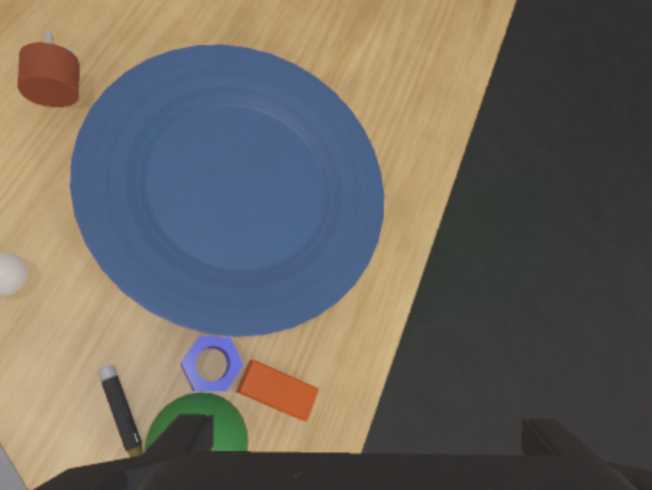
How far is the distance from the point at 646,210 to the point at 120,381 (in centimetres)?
152.9

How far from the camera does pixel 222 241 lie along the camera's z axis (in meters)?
0.420

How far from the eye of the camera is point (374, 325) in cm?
44.7

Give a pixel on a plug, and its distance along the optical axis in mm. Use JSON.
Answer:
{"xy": [48, 73], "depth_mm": 372}

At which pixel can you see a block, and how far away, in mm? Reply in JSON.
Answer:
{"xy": [277, 390], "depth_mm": 393}

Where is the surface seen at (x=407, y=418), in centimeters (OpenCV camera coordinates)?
(16.9, 35.8, 107.7)

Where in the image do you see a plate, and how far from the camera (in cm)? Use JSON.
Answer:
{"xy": [226, 190], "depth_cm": 43.3}

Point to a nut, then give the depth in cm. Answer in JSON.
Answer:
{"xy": [228, 354], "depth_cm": 38.3}

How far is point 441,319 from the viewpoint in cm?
116.2

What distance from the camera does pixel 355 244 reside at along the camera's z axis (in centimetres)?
44.7

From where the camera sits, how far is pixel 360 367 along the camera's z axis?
0.433m

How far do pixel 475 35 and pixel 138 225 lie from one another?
1.391 feet

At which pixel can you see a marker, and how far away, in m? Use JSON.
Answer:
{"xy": [120, 410], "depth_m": 0.359}

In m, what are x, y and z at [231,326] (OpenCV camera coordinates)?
(-0.072, 0.062, 0.394)

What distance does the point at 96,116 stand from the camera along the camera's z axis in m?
0.404

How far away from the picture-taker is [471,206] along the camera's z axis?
4.171ft

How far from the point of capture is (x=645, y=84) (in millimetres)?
1609
